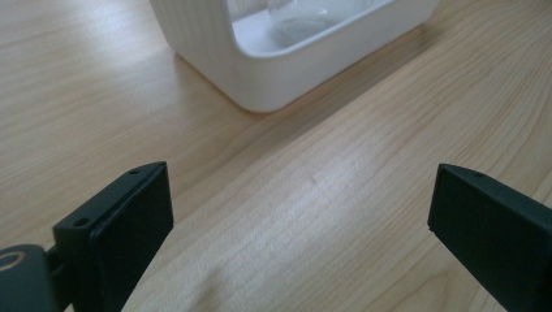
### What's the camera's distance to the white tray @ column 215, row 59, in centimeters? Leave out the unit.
16.8

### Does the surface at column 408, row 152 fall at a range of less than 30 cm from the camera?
Yes.

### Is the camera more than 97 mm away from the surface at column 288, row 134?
Yes.

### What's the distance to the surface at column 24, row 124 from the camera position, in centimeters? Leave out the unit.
18.6

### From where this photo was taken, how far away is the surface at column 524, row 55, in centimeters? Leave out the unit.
23.6

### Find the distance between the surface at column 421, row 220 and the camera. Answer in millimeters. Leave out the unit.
146

